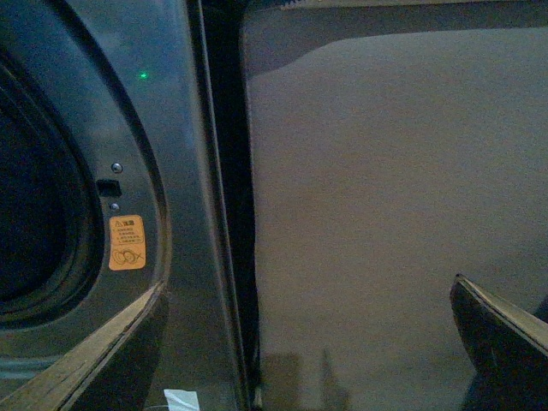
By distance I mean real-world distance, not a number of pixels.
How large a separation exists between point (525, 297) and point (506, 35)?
9.29 inches

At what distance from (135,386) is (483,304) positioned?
0.09 metres

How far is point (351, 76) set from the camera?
23.8 centimetres

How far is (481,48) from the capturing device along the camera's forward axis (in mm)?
225

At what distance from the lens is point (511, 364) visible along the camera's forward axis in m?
0.08

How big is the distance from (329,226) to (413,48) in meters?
0.15

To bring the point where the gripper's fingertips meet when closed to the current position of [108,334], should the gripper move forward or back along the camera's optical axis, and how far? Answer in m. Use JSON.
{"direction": "back", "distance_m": 0.025}

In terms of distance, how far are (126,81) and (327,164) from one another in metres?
0.16

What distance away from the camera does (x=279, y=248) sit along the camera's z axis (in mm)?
316

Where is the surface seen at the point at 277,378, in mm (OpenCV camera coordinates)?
(4, 203, 408)

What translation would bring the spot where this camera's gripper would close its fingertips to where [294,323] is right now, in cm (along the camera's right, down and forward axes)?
(1.4, 9.8, 26.1)

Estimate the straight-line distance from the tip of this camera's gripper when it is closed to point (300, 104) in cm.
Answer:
18.0

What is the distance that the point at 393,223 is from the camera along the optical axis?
292 millimetres

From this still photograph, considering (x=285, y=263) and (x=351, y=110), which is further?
(x=285, y=263)

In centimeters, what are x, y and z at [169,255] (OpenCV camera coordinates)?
(-9.4, 4.1, 30.4)

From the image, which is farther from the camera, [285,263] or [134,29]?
[285,263]

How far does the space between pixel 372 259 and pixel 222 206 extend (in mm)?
144

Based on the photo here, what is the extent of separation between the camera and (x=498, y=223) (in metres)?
0.28

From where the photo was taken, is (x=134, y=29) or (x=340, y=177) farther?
(x=340, y=177)

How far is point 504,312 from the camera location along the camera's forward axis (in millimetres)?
80

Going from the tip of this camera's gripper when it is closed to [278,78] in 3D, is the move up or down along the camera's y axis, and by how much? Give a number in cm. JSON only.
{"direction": "up", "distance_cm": 11.6}

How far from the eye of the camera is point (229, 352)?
1.199 ft

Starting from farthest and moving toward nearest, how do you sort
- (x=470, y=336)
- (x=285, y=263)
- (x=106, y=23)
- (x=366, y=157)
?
1. (x=285, y=263)
2. (x=366, y=157)
3. (x=106, y=23)
4. (x=470, y=336)

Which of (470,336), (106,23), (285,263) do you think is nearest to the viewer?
(470,336)

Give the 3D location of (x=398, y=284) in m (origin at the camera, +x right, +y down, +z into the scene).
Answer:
(0.118, 0.071, 0.323)

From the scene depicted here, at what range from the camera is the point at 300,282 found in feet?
1.09

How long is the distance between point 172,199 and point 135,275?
0.315 feet
